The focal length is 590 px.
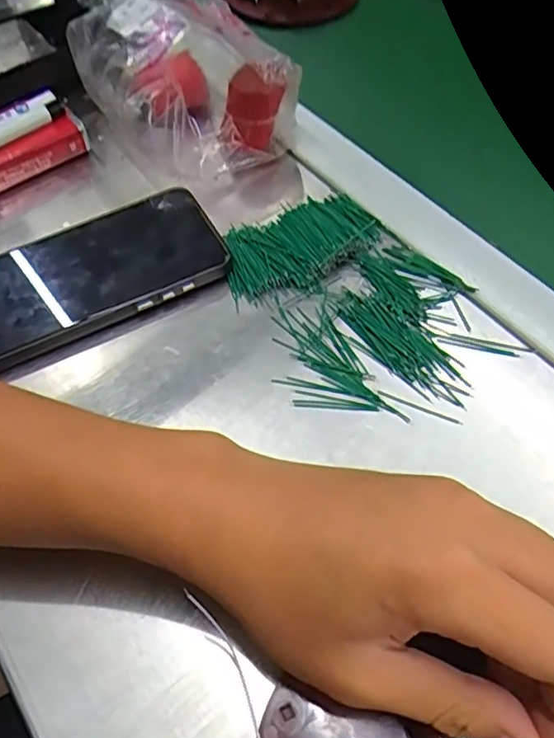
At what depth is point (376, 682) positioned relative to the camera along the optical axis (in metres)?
0.189

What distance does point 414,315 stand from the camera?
0.336 metres

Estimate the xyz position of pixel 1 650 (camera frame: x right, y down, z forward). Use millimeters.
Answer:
(-116, 119, 245)

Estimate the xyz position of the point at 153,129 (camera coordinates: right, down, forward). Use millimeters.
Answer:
(-78, -151, 380)

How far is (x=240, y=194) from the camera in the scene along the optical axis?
1.407 ft

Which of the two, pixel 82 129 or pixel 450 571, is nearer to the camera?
pixel 450 571

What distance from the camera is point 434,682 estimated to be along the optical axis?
7.53 inches

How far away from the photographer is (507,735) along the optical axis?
0.187 m

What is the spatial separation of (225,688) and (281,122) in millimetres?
344

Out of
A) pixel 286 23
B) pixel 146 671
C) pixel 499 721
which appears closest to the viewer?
pixel 499 721

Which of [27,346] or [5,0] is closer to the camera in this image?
[27,346]

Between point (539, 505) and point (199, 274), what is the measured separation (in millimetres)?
218

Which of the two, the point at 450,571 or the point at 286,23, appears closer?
the point at 450,571

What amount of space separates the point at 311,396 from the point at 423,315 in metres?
0.082

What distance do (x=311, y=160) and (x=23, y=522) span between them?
31.2 cm

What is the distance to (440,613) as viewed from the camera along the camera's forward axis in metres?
0.167

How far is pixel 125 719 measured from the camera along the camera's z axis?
22.9cm

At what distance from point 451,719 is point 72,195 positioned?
0.407 metres

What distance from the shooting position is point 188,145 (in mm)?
393

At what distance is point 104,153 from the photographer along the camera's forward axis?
434 millimetres

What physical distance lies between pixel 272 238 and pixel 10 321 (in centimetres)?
16.0

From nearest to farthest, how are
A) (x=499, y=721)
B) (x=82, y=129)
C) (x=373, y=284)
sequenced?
(x=499, y=721) < (x=373, y=284) < (x=82, y=129)

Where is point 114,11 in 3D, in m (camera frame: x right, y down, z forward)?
(-0.106, -0.234, 0.398)
